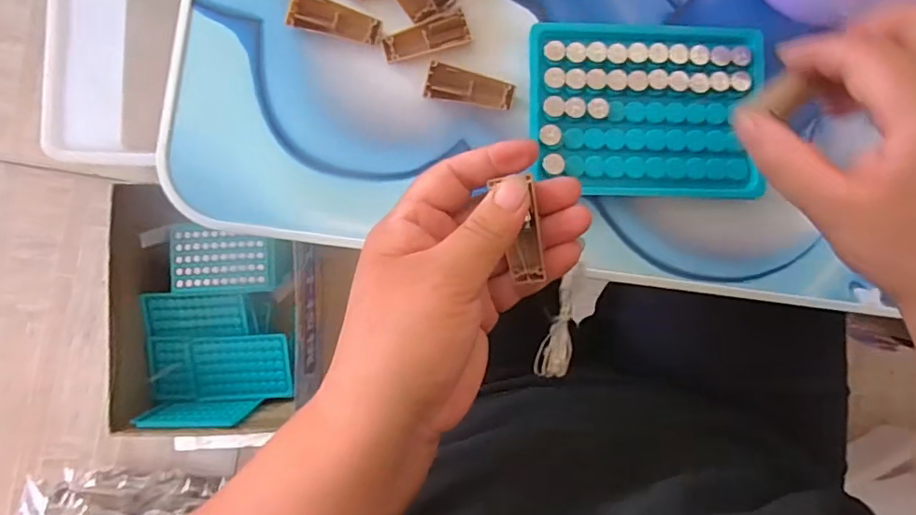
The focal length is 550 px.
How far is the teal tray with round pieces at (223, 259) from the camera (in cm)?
74.7
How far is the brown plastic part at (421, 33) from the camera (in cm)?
30.4
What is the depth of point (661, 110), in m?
0.296
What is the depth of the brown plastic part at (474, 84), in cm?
30.4
